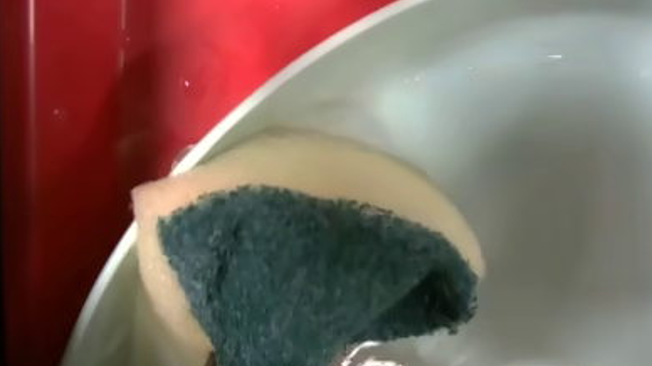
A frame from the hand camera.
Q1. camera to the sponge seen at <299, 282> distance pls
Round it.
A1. About 7 cm from the camera.

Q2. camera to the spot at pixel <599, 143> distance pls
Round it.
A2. About 11 cm from the camera.

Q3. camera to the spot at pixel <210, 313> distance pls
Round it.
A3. About 7 cm from the camera.

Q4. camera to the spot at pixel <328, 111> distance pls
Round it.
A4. About 9 cm from the camera.

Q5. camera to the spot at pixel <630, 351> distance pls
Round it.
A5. About 12 cm from the camera.

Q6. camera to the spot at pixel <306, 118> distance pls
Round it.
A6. About 9 cm from the camera.

